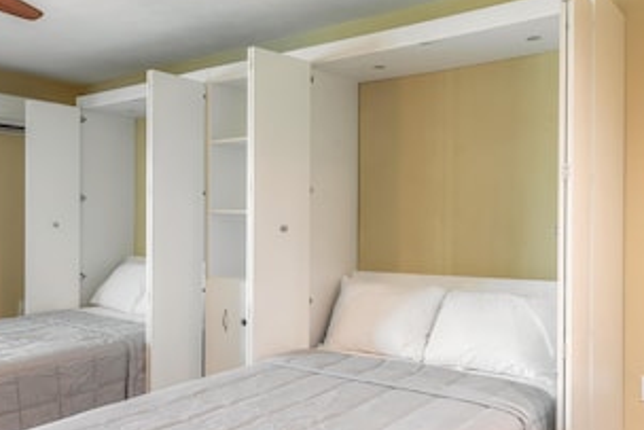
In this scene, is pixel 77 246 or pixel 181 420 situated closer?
pixel 181 420

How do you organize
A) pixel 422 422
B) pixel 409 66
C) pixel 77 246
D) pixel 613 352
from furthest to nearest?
1. pixel 77 246
2. pixel 409 66
3. pixel 613 352
4. pixel 422 422

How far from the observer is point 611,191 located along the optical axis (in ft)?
7.99

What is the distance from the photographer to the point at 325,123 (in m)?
3.19

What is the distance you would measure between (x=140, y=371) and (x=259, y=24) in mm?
2168

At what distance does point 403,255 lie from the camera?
3.28m

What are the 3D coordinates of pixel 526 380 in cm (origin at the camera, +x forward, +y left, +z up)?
(237, -83, -67)

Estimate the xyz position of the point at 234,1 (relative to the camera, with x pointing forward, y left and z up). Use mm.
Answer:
(3210, 466, 1147)

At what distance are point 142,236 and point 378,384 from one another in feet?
9.80

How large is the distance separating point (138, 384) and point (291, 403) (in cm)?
165

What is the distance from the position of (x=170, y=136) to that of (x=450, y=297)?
185 centimetres

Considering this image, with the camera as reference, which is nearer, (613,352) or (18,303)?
(613,352)

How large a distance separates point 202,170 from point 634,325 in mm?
2521

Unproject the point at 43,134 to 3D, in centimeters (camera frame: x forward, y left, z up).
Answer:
(426, 196, 57)

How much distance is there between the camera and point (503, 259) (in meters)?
2.93

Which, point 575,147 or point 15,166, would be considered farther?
point 15,166

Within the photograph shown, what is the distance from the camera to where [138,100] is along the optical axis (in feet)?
13.5

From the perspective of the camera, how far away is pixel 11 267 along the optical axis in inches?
191

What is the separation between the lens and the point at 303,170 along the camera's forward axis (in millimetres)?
3014

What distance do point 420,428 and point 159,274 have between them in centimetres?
201

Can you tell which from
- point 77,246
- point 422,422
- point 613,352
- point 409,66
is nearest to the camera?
point 422,422

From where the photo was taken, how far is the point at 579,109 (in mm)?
2085

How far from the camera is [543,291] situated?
2709mm
